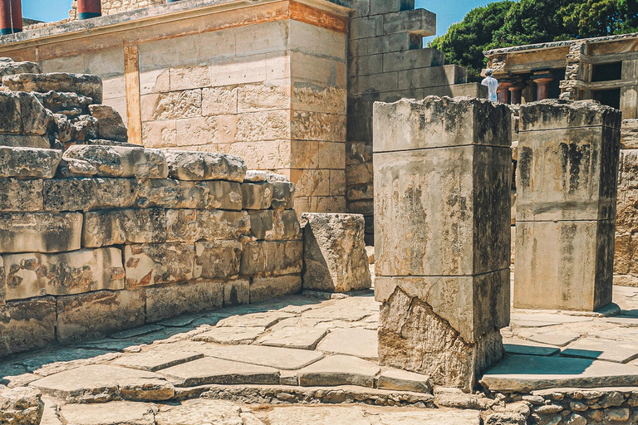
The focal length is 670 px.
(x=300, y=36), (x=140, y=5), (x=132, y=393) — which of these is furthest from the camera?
(x=140, y=5)

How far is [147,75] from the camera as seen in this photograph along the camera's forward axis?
35.0 ft

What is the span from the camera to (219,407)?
13.4ft

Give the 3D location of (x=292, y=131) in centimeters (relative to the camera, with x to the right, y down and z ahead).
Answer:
(-37, -115, 947)

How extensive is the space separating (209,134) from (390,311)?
6333mm

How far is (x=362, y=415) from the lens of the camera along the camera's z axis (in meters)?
4.05

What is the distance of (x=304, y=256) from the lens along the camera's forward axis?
25.9 feet

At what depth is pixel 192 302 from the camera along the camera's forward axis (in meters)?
6.66

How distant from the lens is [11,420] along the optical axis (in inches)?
133

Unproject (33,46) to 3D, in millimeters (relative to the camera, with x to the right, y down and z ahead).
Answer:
(-5041, -2928, 11812)

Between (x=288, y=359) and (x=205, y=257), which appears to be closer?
(x=288, y=359)

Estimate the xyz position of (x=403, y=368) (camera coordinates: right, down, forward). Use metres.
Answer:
(0.57, 1.06, 4.52)

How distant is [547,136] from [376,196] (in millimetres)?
2487

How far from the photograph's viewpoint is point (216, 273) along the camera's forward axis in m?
6.91

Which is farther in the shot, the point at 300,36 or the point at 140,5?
the point at 140,5

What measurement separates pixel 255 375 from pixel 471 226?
5.68 feet

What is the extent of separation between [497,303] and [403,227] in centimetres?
85

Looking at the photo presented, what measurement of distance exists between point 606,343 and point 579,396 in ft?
3.60

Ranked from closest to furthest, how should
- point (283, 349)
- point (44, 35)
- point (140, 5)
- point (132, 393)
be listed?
point (132, 393), point (283, 349), point (44, 35), point (140, 5)

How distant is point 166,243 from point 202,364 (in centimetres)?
197

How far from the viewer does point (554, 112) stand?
627 cm

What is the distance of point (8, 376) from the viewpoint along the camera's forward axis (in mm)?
4512

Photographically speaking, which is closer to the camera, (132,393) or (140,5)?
(132,393)
